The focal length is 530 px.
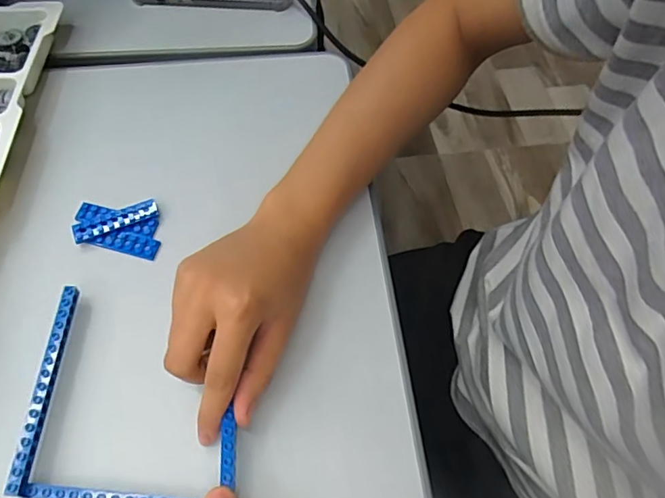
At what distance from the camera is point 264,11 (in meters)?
0.515

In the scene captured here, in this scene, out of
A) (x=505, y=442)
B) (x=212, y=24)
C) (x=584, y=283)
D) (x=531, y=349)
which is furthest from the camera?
(x=212, y=24)

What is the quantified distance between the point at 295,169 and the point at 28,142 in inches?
9.27

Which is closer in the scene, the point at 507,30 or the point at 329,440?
the point at 329,440

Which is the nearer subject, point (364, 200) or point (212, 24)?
point (364, 200)

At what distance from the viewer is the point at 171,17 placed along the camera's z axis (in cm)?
51.3

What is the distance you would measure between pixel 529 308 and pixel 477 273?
119 millimetres

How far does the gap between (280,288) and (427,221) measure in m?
0.918

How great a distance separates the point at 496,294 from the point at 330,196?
0.546 ft

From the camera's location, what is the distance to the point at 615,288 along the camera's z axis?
12.22 inches

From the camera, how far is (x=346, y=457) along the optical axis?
0.332m

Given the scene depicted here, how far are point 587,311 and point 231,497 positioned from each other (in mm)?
227

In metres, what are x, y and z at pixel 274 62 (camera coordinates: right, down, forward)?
(-0.057, -0.175, 0.485)

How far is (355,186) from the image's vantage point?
15.44 inches

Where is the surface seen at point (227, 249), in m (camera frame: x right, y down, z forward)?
(-0.066, 0.000, 0.319)

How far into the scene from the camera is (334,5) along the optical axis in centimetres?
148.7

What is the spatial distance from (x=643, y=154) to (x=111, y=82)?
411mm

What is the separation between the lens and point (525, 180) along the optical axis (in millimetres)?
1222

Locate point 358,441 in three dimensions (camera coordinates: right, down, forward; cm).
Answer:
(1.3, 11.9, 33.8)

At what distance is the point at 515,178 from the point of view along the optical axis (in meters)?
1.218

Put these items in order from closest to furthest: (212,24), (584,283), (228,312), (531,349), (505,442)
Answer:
(228,312) → (584,283) → (531,349) → (505,442) → (212,24)

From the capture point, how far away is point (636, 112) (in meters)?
0.288

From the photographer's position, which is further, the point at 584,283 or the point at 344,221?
the point at 344,221
